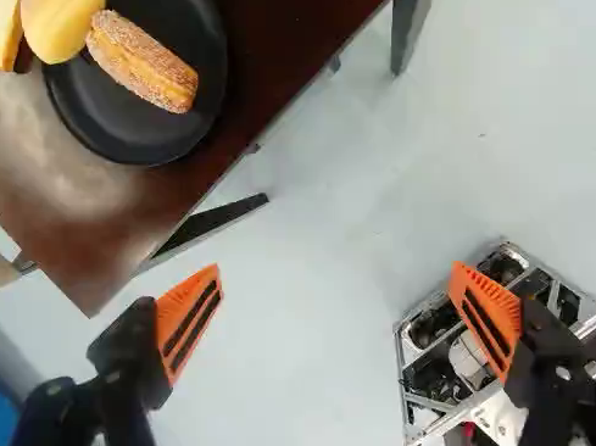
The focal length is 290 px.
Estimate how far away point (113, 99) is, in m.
0.378
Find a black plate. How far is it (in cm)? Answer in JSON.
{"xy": [200, 38], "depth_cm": 34.4}
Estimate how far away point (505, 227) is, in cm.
108.5
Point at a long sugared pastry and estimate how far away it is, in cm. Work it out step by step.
Position in the image: (143, 63)
Edge pixels: (123, 85), (156, 42)
Apparent size = √((156 − 123)² + (85 − 42)²) = 54 px
Real size ≈ 6.1 cm
Depth = focal length × real size ÷ apparent size = 290 × 6.1 ÷ 54 = 32.8 cm
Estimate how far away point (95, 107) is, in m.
0.382
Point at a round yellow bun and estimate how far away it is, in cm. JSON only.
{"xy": [60, 15], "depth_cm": 31.4}
